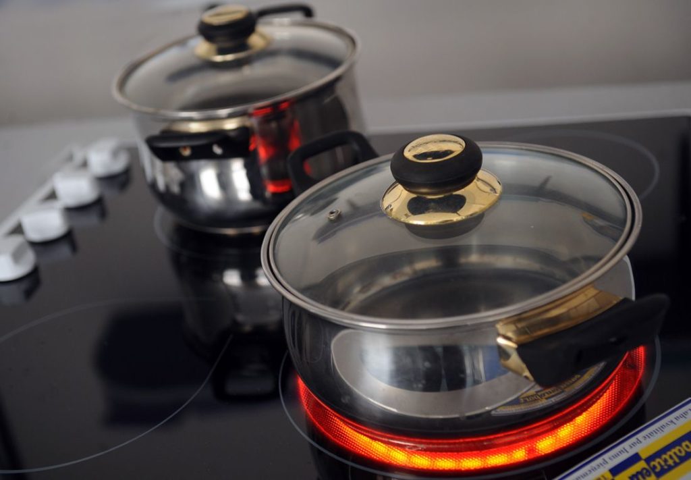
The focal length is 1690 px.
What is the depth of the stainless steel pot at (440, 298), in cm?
108.2
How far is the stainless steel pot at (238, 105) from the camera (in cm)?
129.1
